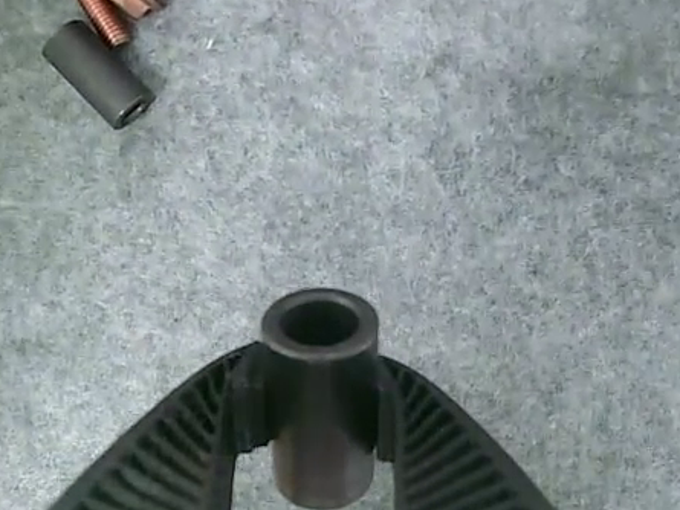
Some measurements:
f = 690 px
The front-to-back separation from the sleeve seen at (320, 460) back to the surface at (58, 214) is 12.8 centimeters.
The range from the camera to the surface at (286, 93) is 24.5 centimeters.
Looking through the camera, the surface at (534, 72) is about 24.2 centimeters away.
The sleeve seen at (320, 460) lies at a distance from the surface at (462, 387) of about 13.9 centimeters.
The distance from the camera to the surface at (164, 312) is 25.5 centimeters.
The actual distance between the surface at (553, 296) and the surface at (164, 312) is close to 14.3 centimeters.
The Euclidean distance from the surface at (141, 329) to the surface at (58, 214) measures 5.1 centimeters.
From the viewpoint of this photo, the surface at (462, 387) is 25.4 centimeters away.
